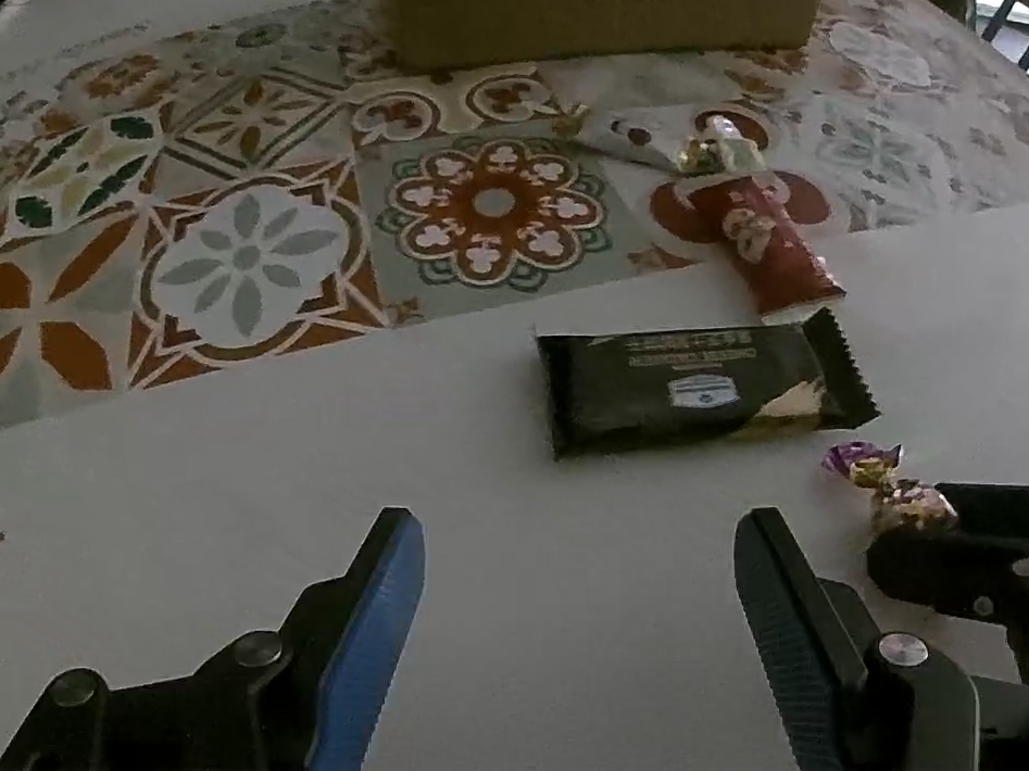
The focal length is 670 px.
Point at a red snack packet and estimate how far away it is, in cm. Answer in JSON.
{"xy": [782, 273], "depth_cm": 20.0}
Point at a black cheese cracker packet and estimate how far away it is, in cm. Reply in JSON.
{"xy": [758, 380], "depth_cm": 17.9}
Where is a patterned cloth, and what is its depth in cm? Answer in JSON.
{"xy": [179, 209], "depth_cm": 22.4}
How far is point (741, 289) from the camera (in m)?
0.215
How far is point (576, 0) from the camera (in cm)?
27.9
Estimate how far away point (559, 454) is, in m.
0.167
